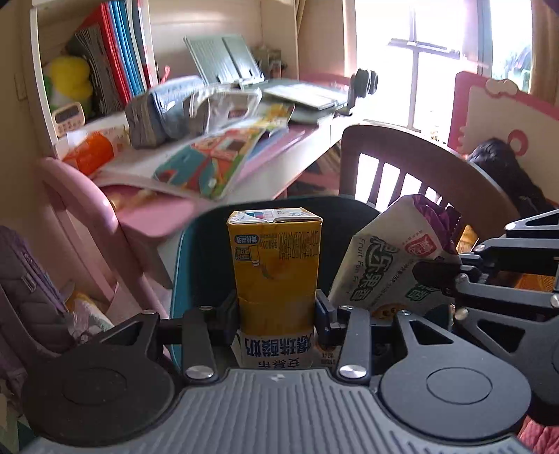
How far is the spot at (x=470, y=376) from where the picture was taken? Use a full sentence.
The spot at (x=470, y=376) has a depth from the camera of 4.7 centimeters.

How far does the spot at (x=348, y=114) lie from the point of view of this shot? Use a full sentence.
The spot at (x=348, y=114) sits 62.5 centimeters from the camera.

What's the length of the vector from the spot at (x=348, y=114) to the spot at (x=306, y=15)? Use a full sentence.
The distance from the spot at (x=348, y=114) to the spot at (x=306, y=15) is 78.4 centimeters.

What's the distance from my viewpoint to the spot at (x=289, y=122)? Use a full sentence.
The spot at (x=289, y=122) is at a depth of 53.6 centimeters.

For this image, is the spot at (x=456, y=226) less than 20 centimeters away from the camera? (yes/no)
no

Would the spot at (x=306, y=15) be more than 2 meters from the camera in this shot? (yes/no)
no

